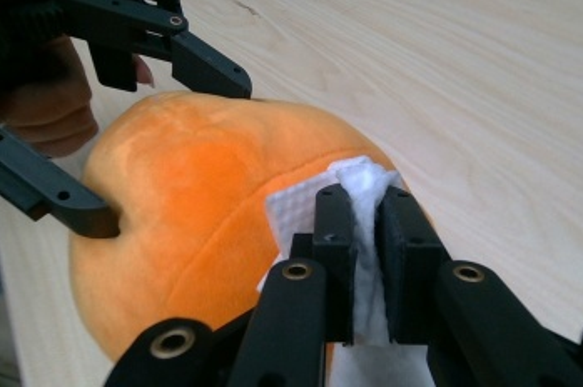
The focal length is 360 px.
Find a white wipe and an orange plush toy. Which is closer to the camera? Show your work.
White wipe: at (378, 362), depth ≈ 8.0 cm
Orange plush toy: at (199, 152), depth ≈ 11.7 cm
Comparison: 8.0 < 11.7
Closer: white wipe
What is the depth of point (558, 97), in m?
0.24
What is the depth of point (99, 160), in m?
0.13
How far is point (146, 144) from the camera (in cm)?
12.0
